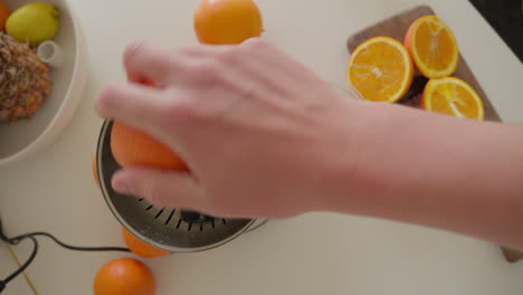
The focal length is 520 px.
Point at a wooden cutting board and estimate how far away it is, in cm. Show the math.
Position in the image: (419, 82)
Endpoints: (376, 24), (500, 119)
Span in pixels = sqrt((500 - 376)**2 + (119 - 24)**2) = 156 px
True span ~ 18.2 cm
Distance = focal length * true span / span in pixels = 520 * 18.2 / 156 = 60.7 cm
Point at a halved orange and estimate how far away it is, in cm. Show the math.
Position in the image: (381, 69)
Endpoints: (358, 46), (403, 94)
Span in pixels = sqrt((403 - 358)**2 + (94 - 46)**2) = 66 px
True span ~ 7.5 cm
Distance = focal length * true span / span in pixels = 520 * 7.5 / 66 = 59.1 cm
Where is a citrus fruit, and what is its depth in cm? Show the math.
Position in the image: (141, 150)
Endpoints: (111, 136), (186, 168)
Span in pixels = sqrt((186 - 111)**2 + (168 - 136)**2) = 82 px
True span ~ 6.0 cm
Distance = focal length * true span / span in pixels = 520 * 6.0 / 82 = 38.0 cm
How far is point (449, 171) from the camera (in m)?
0.358
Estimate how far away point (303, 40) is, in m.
0.611
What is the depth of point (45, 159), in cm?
57.3
